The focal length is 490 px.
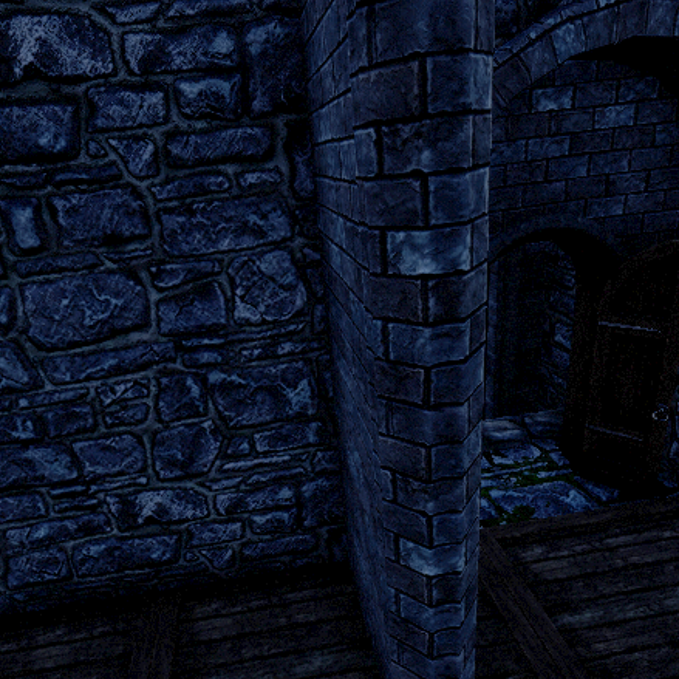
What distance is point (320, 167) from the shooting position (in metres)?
3.10

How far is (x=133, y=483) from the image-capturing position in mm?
4005

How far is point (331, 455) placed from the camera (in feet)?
14.0

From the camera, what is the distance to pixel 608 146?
14.8ft

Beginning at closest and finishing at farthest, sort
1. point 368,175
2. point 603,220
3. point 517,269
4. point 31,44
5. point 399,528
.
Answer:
point 368,175, point 399,528, point 31,44, point 603,220, point 517,269

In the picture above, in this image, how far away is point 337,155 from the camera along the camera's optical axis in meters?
2.53

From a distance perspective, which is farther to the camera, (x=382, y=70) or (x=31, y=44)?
(x=31, y=44)

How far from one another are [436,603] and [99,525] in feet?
9.85

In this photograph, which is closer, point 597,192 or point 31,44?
point 31,44

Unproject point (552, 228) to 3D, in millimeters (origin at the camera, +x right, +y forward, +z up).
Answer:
(1854, 4574, 977)

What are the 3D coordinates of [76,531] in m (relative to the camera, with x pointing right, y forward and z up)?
(-2.28, 4.05, -1.66)

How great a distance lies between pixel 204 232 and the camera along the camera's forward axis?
136 inches

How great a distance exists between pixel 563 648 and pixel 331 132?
13.0 ft

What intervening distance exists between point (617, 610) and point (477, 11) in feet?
14.5

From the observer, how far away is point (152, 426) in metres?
3.86

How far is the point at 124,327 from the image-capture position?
356cm

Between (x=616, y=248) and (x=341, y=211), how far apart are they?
3.24 metres

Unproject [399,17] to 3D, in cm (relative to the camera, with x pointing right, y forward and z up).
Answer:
(19, 166, 105)

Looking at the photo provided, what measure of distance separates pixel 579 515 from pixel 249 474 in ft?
10.8

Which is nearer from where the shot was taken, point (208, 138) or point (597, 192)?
point (208, 138)

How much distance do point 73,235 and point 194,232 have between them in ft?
2.72

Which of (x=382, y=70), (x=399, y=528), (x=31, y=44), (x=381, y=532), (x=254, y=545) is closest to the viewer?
(x=382, y=70)

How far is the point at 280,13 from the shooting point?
10.2 ft
